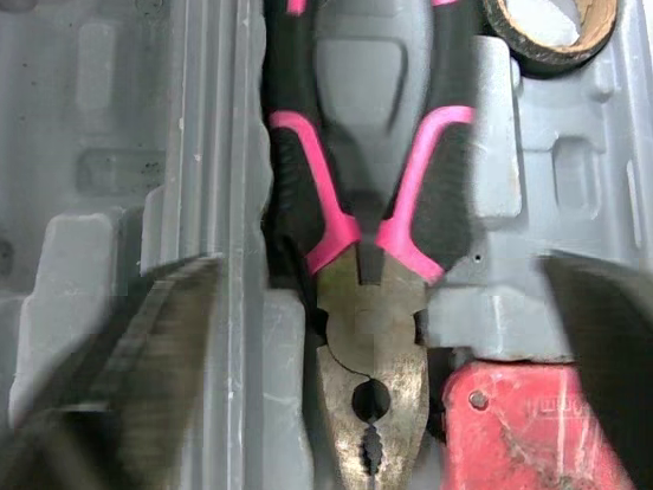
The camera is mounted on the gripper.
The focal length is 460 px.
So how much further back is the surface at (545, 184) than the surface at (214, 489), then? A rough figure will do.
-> 20 mm
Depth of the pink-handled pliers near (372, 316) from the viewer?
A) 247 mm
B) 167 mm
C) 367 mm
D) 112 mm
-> D
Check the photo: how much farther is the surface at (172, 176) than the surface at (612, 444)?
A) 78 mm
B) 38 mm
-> B
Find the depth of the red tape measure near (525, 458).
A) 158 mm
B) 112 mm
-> B
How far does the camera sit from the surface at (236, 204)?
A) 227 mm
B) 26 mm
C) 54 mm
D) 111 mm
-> D
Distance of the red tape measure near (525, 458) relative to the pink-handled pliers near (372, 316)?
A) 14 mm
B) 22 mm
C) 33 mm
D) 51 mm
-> D
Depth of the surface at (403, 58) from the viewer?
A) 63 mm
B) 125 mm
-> B
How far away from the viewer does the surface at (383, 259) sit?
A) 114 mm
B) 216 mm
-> A
